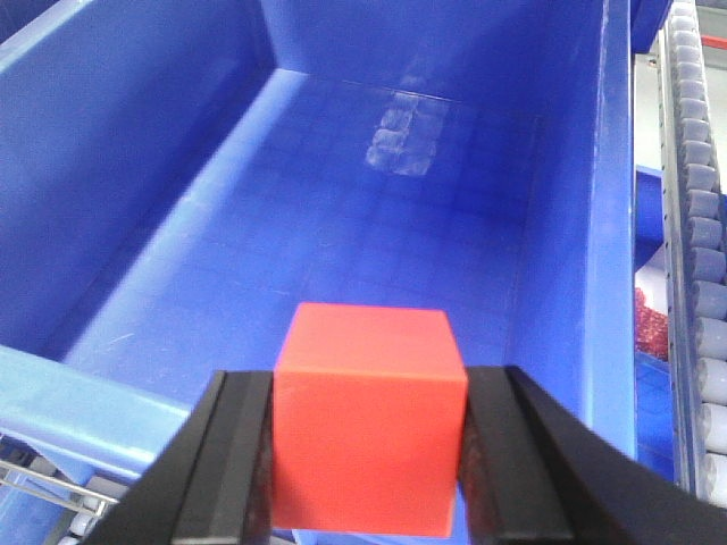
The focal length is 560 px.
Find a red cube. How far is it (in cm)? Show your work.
Position in the image: (369, 386)
Endpoints: (274, 414), (461, 425)
Span in pixels = √((461 - 274)² + (425 - 414)²) = 187 px
Physical span ≈ 3.4 cm
Depth = focal length × physical span / span in pixels = 560 × 3.4 / 187 = 10.2 cm
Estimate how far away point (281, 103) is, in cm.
57.9
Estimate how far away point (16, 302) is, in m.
0.368
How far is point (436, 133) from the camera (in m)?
0.552
